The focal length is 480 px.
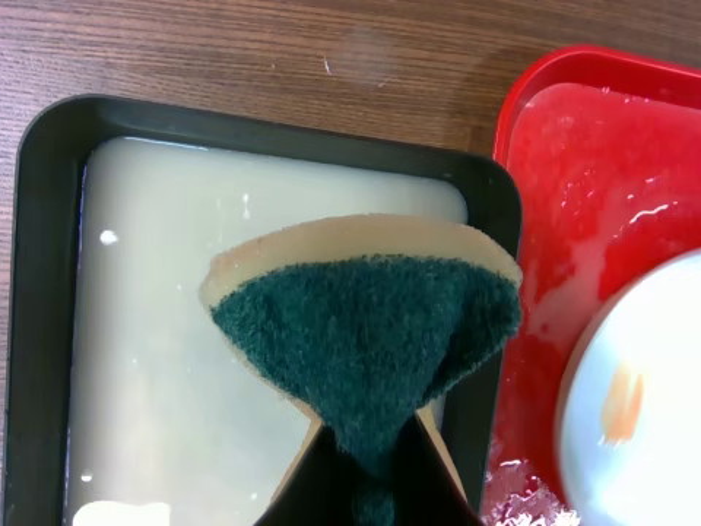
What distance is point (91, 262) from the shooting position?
20.5cm

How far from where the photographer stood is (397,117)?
22.5cm

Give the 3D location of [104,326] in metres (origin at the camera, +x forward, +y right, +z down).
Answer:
(0.208, -0.106, 0.027)

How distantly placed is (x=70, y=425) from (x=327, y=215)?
0.473 ft

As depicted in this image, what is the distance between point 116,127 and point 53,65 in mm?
42

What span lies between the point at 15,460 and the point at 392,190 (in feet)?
0.59

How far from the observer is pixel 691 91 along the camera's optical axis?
0.778ft

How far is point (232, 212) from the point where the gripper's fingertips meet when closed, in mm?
141

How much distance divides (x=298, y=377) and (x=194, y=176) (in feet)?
0.51

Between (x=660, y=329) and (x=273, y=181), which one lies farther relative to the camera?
(x=660, y=329)

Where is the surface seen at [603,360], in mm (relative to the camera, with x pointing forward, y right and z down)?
(248, 137, 52)

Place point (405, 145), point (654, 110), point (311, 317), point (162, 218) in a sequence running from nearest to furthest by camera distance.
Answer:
point (311, 317) → point (405, 145) → point (162, 218) → point (654, 110)

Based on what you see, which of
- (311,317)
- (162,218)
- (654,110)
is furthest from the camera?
(654,110)

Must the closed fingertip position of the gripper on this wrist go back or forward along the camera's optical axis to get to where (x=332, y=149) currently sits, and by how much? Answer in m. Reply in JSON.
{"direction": "forward", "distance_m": 0.100}

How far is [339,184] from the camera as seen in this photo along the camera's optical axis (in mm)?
218

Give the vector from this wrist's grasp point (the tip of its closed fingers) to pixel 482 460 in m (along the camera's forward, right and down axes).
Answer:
(0.113, 0.055, 0.054)

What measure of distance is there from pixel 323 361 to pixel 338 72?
176 mm

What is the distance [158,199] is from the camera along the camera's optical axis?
8.13 inches

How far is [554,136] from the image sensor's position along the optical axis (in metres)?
0.24

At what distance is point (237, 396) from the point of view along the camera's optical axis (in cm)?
22.2

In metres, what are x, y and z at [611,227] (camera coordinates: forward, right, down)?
(0.247, 0.140, -0.019)

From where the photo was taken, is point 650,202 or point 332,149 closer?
point 332,149

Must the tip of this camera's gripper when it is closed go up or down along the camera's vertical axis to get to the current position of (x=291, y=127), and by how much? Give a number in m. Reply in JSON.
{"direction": "up", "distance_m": 0.084}

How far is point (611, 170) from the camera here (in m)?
0.24

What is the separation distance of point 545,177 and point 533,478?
0.16 meters

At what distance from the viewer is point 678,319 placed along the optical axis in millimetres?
252
